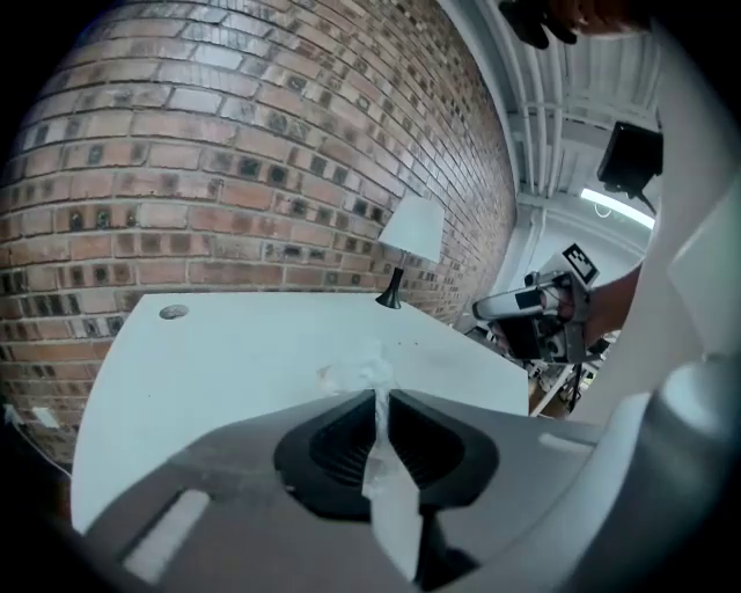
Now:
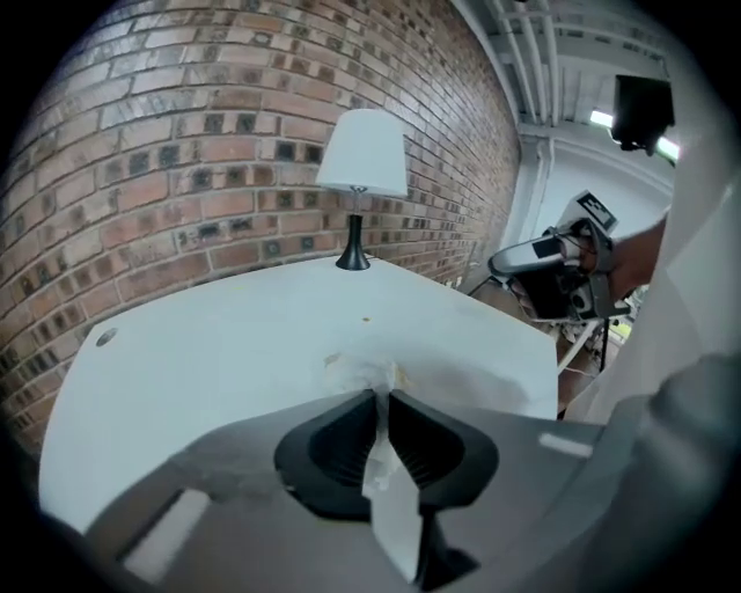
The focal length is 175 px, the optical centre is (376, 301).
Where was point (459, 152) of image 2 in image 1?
[467, 221]
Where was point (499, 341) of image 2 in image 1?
[491, 365]
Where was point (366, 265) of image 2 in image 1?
[398, 306]
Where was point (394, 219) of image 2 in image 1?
[414, 271]
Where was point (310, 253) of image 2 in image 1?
[355, 287]
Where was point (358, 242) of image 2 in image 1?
[396, 288]
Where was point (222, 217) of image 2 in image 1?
[306, 244]
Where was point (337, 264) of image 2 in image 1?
[377, 300]
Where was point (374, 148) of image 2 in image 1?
[428, 230]
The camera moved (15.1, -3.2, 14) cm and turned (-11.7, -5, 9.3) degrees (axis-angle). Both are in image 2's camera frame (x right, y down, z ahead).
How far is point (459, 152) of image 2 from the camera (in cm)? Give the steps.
Same point in image 1: (467, 221)
Lens distortion: too large to triangulate
Estimated depth ≈ 73.5 cm
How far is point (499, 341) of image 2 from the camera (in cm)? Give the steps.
Same point in image 1: (491, 365)
Lens distortion: too large to triangulate
Estimated depth ≈ 24.9 cm
